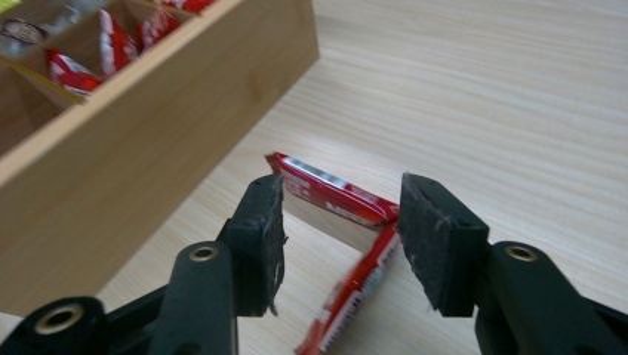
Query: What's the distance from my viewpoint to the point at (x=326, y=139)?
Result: About 202 millimeters.
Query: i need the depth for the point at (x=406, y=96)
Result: About 214 millimeters.
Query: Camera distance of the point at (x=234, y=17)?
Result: About 167 millimeters.
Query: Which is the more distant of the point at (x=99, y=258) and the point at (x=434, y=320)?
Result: The point at (x=99, y=258).
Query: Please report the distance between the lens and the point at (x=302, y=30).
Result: About 220 millimeters.
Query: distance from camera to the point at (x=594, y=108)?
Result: About 185 millimeters.
